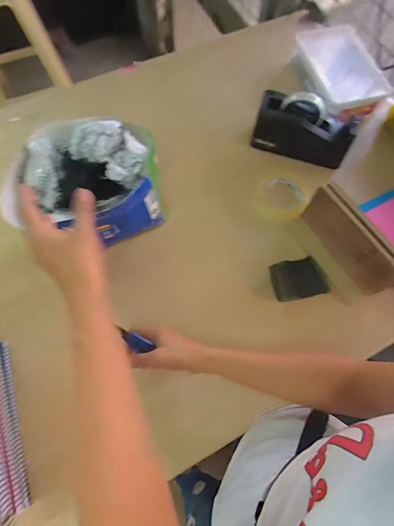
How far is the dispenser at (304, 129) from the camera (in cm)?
63.0
